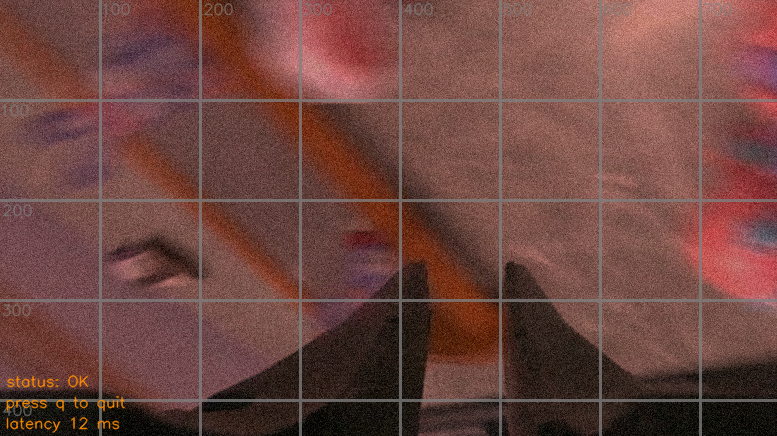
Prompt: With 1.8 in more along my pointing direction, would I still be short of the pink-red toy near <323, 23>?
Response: yep

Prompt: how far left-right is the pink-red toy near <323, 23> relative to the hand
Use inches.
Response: 2.0 left

